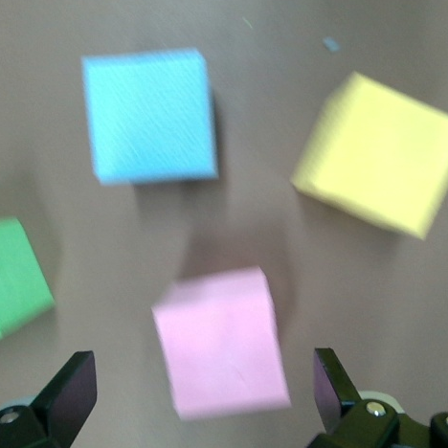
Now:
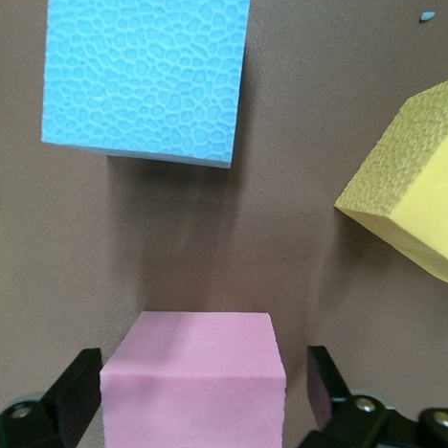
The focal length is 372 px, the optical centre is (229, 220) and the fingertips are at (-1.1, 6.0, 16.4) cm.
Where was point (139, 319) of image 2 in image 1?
[172, 286]
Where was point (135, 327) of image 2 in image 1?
[171, 290]
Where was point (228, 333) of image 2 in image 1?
[233, 281]
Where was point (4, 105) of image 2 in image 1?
[57, 160]
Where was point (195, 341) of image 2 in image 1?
[212, 290]
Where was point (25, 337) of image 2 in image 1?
[97, 317]
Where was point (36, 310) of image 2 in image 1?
[101, 297]
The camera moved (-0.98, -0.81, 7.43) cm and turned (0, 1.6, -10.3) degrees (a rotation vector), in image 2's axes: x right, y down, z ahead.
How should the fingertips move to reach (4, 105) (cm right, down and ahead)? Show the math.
In image 1: (57, 160)
Lens distortion: small
Without the rotation = (57, 160) rotated by (0, -1.6, 10.3) degrees = (58, 128)
Shift in x = 58 - 4 = 54 px
Pixels from centre = 58 - 229 = -171 px
Depth = (focal length * move right - pixels from centre * move ahead) / shift = (372 * (-0.98) - (-171) * 7.43) / 54 = (-364.56 - (-1270.53)) / 54 = 905.97 / 54 = 16.8 cm
Right of the camera ≈ -10.3 cm
Down from the camera ≈ -5.3 cm
From the fingertips = (right, down, depth) - fingertips = (-10.3, -5.3, 16.8) - (-1.1, 6.0, 16.4) = (-9.2, -11.3, 0.4) cm
Would the fingertips close on that exact spot? no
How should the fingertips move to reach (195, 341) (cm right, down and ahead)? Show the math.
In image 1: (212, 290)
Lens distortion: small
Without the rotation = (212, 290) rotated by (0, -1.6, 10.3) degrees = (189, 285)
Shift in y = 285 - 341 = -56 px
Pixels from centre = 285 - 220 = 65 px
Depth = (focal length * move down - pixels from centre * move ahead) / shift = (372 * (-0.81) - 65 * 7.43) / (-56) = (-301.32 - 482.95) / (-56) = -784.27 / (-56) = 14.0 cm
Right of the camera = (x - centre x) * depth / focal length = (195 - 229) * 14.0 / 372 = -1.3 cm
Down from the camera = (y - centre y) * depth / focal length = (341 - 220) * 14.0 / 372 = 4.6 cm
From the fingertips = (right, down, depth) - fingertips = (-1.3, 4.6, 14.0) - (-1.1, 6.0, 16.4) = (-0.2, -1.4, -2.4) cm
Would the fingertips close on that exact spot? maybe
